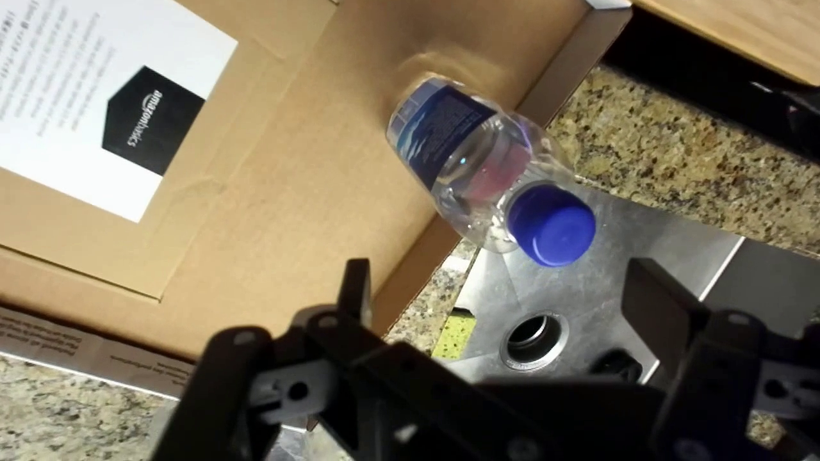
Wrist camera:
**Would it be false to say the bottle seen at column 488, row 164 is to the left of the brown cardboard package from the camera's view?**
yes

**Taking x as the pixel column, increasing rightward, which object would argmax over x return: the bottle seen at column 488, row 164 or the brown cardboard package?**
the bottle

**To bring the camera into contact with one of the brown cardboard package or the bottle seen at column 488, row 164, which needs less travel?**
the bottle

